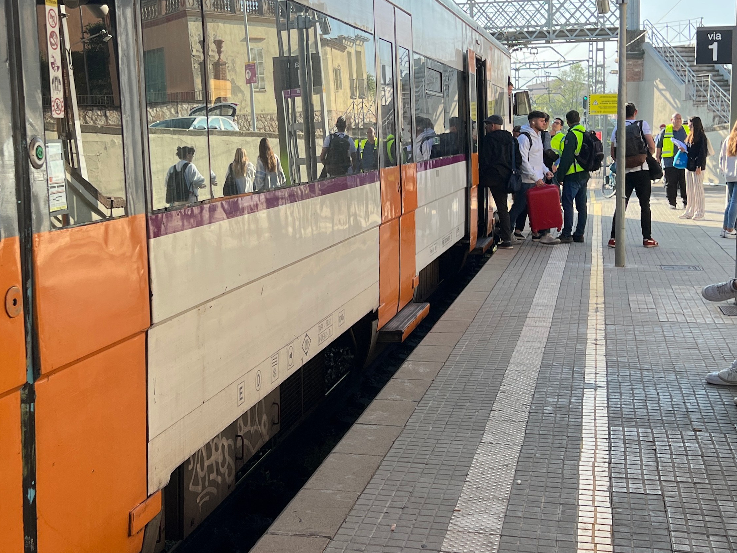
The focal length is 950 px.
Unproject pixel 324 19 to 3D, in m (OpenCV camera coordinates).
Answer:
(-0.26, -1.54, 5.59)

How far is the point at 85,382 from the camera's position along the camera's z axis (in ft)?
9.52

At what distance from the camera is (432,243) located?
937 cm

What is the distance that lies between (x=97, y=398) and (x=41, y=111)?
0.92 m

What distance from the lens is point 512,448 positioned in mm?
5171

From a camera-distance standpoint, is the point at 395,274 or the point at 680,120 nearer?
the point at 395,274

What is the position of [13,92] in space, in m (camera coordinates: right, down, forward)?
(-0.98, -0.50, 2.53)

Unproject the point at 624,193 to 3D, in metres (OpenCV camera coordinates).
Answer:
(3.15, -1.05, 11.99)

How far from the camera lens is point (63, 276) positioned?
276cm

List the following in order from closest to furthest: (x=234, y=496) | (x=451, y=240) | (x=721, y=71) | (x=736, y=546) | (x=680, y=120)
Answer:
1. (x=736, y=546)
2. (x=234, y=496)
3. (x=451, y=240)
4. (x=680, y=120)
5. (x=721, y=71)

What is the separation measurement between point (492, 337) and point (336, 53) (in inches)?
117

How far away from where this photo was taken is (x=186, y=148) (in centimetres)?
363

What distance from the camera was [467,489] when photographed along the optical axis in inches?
181

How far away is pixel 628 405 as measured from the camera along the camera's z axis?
6.00 m

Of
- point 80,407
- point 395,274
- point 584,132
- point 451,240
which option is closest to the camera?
point 80,407

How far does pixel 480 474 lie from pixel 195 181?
6.95ft

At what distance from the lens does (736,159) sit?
13.9 meters

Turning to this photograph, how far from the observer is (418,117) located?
853cm

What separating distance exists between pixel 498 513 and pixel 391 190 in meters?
3.56

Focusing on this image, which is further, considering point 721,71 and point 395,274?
point 721,71

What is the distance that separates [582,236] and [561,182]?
873 mm

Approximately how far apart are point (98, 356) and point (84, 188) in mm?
533

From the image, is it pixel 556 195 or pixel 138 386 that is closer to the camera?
pixel 138 386
